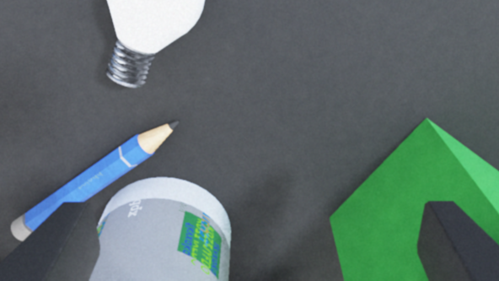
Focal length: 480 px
* **EE-frame delta to the bulb:** left 0.033 metres, up 0.043 metres, forward 0.042 metres
* **side offset from the fingertips to pixel <405, 202>:** right 0.053 metres
* **the pencil side-to-side offset relative to the gripper:** left 0.066 metres
